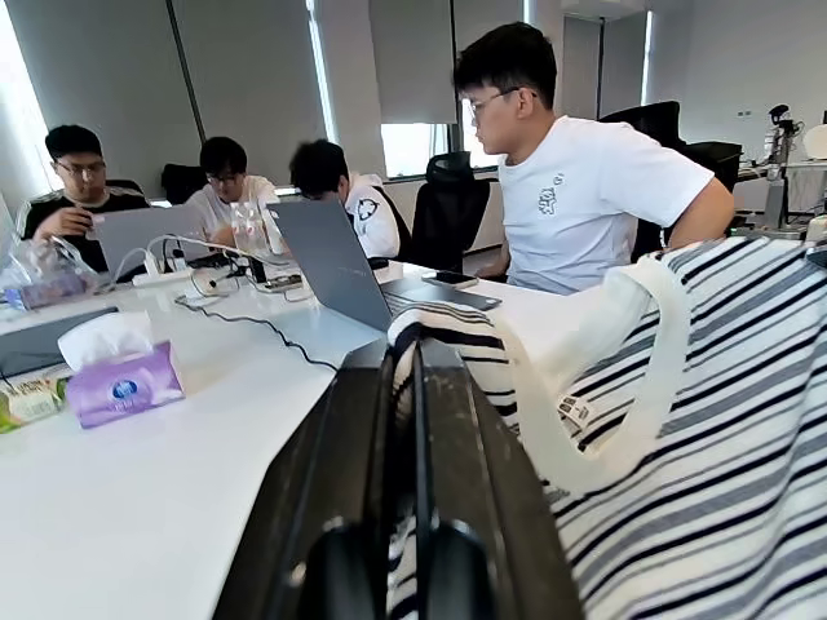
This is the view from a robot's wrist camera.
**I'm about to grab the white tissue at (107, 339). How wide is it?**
6 cm

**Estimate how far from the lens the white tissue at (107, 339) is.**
51 cm

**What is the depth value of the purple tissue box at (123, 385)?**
48 cm

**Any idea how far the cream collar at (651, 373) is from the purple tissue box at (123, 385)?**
56 cm

